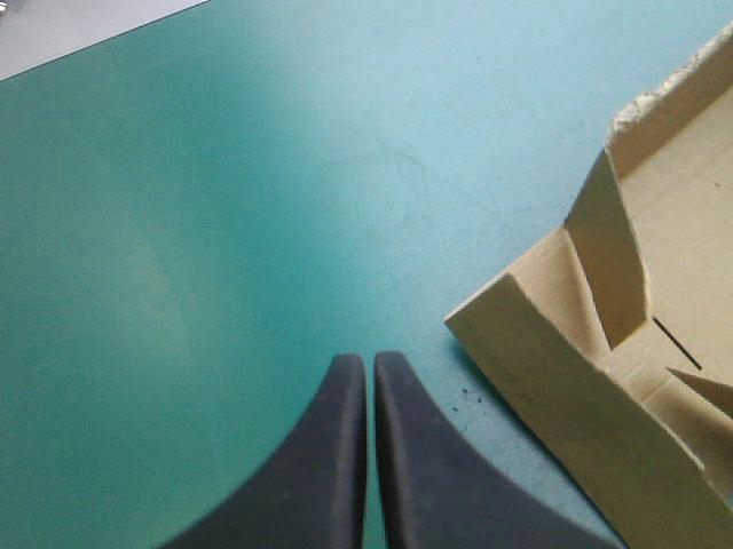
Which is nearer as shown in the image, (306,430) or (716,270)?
(306,430)

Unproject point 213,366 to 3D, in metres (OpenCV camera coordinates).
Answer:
(-0.105, 0.086, 0.402)

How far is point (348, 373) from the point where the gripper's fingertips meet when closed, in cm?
1.8

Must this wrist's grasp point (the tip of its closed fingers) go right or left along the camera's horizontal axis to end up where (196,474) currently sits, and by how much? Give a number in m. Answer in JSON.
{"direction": "left", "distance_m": 0.110}

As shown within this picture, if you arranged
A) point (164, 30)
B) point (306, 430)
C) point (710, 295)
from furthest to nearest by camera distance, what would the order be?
point (164, 30) > point (710, 295) > point (306, 430)

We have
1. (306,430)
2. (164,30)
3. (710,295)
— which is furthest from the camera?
(164,30)

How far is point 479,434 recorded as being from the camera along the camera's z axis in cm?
36.1

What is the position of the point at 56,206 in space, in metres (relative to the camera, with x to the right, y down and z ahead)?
(-0.253, -0.033, 0.475)

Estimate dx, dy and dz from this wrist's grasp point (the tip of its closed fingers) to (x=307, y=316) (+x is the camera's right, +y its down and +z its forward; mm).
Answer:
(-40, 19, 287)

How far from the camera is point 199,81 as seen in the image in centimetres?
50.6

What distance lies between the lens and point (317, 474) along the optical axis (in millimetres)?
74

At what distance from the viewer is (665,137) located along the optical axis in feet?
1.334

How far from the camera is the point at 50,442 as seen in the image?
1.309 ft

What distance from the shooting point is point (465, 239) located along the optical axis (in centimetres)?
41.3

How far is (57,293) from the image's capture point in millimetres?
444

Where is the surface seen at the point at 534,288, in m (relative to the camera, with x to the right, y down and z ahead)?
(0.118, 0.029, 0.387)

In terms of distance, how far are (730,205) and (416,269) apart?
0.219 metres

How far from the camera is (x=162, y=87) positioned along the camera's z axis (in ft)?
1.669

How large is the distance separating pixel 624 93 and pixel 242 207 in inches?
12.24

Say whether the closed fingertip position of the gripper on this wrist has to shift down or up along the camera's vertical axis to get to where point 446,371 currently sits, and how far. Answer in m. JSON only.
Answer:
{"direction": "down", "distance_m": 0.052}

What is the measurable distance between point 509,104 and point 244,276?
248 mm

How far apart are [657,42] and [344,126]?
0.258 m

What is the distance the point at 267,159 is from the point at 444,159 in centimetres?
14.4

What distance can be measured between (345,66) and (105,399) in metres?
0.324

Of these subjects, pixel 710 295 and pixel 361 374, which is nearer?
pixel 361 374

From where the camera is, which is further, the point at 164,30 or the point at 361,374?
the point at 164,30

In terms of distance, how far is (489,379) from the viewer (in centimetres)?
37.0
